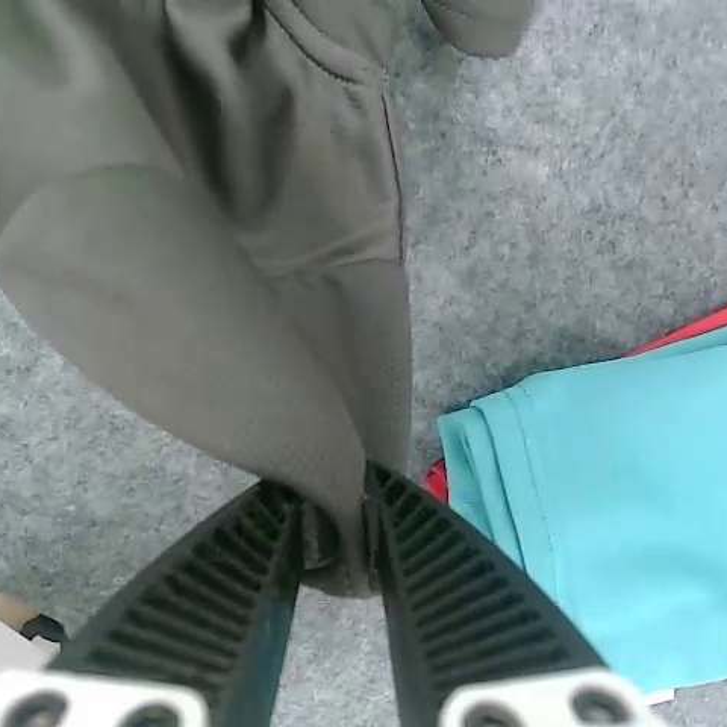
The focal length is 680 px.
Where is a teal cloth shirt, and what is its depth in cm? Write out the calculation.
Position in the image: (667, 485)
Opposite edges: (633, 358), (710, 681)
Size in pixels = √((710 - 633)² + (681 - 358)²) = 332 px
Physical size ≈ 13.5 cm
Distance from the camera = focal length × physical size / size in pixels = 680 × 13.5 / 332 = 27.7 cm
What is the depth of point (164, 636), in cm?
8.5
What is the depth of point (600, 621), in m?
0.26
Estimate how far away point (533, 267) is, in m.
0.27
